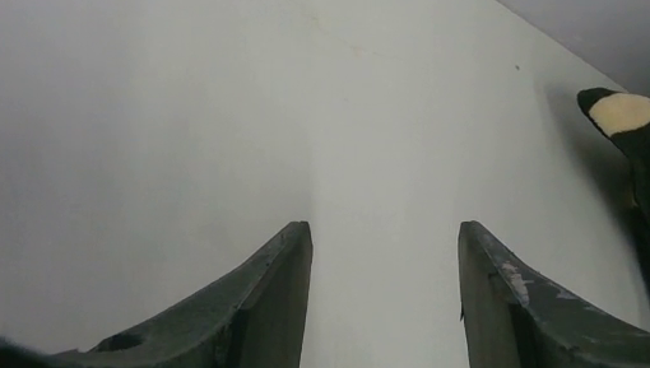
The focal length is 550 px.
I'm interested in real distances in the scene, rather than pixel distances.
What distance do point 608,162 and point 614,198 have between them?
3.2 cm

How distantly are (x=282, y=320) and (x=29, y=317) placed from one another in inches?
4.07

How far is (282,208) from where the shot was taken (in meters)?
0.235

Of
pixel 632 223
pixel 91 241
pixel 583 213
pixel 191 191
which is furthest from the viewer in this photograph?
pixel 632 223

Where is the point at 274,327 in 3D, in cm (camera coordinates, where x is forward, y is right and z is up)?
(9.9, -0.8, -2.5)

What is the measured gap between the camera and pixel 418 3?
32.3 centimetres

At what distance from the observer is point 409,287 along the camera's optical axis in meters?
0.274

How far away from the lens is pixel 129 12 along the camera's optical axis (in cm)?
20.9

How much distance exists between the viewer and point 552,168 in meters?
0.390

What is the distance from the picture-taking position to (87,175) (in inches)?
7.46

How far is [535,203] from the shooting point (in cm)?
36.6

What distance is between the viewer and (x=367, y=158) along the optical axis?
272 mm

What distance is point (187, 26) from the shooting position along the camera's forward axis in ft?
0.731

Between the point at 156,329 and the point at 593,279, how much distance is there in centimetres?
39.2

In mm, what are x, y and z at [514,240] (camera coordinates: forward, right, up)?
(341, 121, -36)

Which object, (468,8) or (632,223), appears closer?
(468,8)

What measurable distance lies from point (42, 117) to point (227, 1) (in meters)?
0.090

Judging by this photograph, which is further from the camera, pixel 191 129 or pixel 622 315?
pixel 622 315

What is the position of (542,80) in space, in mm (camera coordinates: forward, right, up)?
(406, 168, 80)

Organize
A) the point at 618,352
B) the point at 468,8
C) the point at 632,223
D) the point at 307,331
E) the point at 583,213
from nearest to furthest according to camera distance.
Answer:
the point at 618,352
the point at 307,331
the point at 468,8
the point at 583,213
the point at 632,223

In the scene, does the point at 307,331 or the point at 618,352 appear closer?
the point at 618,352

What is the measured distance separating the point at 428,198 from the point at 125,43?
6.58 inches

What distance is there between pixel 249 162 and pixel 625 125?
27.3 centimetres
